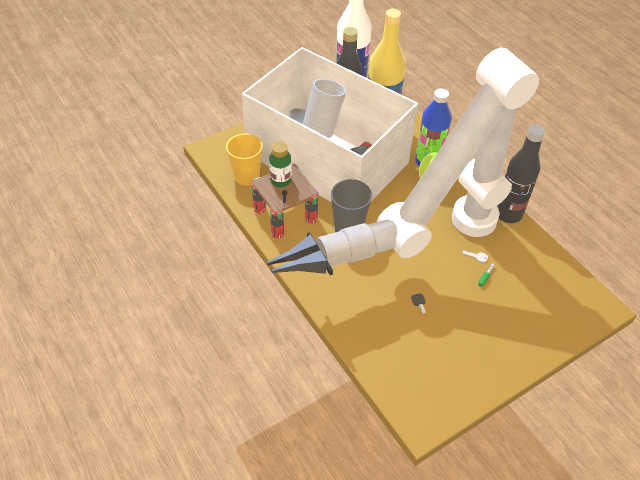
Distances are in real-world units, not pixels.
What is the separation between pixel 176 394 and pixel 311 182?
930 mm

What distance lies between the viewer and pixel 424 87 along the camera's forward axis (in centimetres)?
300.7

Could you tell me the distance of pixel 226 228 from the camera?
2.500m

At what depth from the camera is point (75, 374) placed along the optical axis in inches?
83.93

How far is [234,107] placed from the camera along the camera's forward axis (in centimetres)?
290.3

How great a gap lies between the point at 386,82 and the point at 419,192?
358mm

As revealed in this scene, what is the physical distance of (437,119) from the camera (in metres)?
1.453

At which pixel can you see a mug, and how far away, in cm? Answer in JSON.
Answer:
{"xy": [324, 106], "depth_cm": 142.2}

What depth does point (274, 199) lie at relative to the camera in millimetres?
1387

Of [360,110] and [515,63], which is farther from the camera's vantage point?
[360,110]

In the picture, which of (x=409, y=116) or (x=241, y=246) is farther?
(x=241, y=246)

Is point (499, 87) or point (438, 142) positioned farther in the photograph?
point (438, 142)

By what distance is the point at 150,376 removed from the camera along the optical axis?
6.997ft

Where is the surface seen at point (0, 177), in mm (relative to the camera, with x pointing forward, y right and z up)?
(2632, -1185, 232)

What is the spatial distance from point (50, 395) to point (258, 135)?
1113mm

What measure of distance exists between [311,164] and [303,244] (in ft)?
0.893

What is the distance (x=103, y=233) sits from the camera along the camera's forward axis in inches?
97.44

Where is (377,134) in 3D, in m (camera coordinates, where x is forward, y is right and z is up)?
(1.570, 0.127, 0.233)
